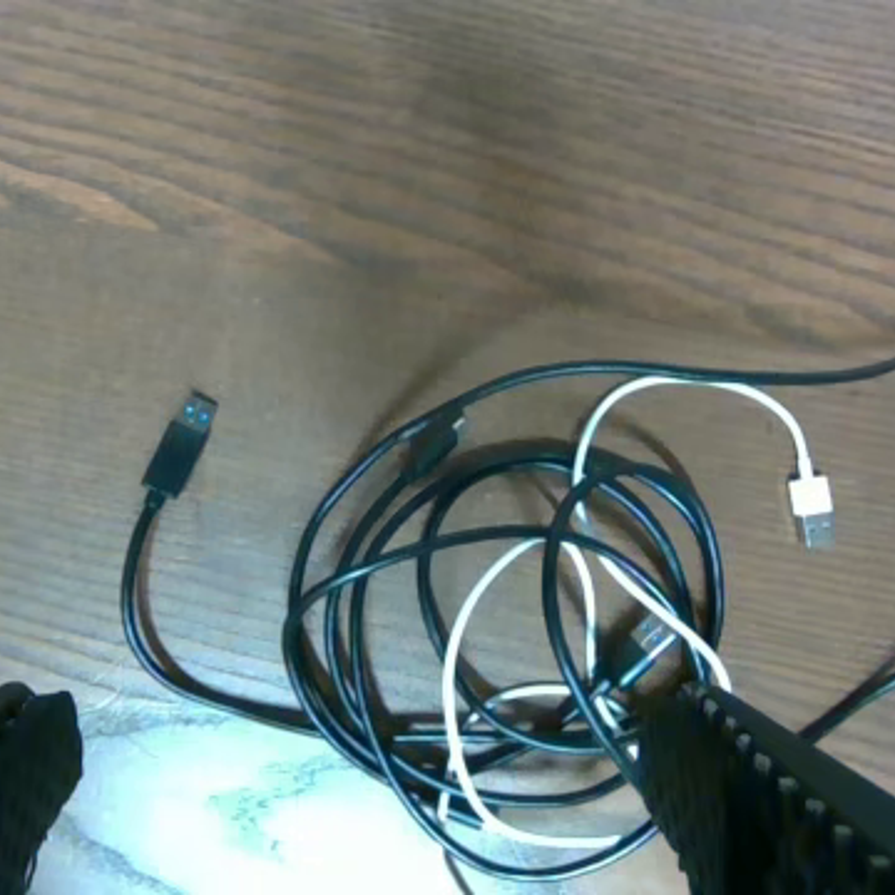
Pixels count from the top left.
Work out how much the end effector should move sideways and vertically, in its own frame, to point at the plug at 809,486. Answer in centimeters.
You'd move 17.8 cm right and 8.2 cm down.
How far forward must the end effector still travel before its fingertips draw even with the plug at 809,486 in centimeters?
That'd be 21.1 cm.
